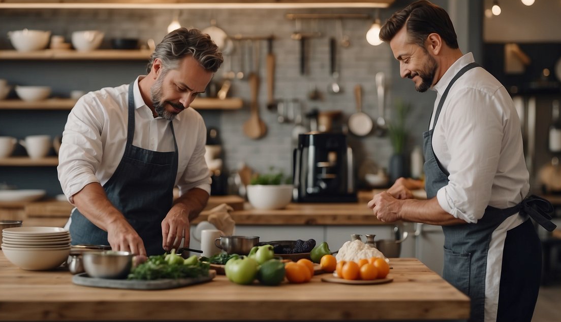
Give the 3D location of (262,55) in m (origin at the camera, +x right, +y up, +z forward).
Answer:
(-0.15, 0.92, 5.76)

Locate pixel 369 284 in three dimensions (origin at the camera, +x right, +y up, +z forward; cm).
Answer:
(29, -40, 213)

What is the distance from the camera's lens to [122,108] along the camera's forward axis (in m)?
2.81

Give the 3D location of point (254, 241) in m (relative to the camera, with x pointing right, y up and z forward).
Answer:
(-0.10, -0.30, 2.49)

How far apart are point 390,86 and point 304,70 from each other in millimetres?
758

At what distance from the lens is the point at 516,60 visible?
7727 mm

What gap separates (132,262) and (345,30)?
13.3 feet

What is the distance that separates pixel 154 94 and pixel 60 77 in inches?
129

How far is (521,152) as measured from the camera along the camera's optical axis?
2.38 m

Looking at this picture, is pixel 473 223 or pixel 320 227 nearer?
pixel 473 223

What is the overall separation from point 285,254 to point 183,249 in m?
0.40

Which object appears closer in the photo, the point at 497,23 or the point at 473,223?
the point at 473,223

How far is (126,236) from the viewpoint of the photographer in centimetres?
226

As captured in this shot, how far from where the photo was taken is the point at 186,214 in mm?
2793

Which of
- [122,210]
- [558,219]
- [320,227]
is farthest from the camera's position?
[558,219]

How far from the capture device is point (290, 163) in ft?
19.1

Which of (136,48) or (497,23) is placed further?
(497,23)

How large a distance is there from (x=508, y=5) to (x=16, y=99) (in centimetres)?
557

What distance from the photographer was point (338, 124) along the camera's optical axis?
582 centimetres

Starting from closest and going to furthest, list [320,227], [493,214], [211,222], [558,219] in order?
[493,214]
[211,222]
[320,227]
[558,219]

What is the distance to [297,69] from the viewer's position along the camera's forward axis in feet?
19.0

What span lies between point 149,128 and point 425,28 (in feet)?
4.03

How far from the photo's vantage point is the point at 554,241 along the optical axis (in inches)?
287
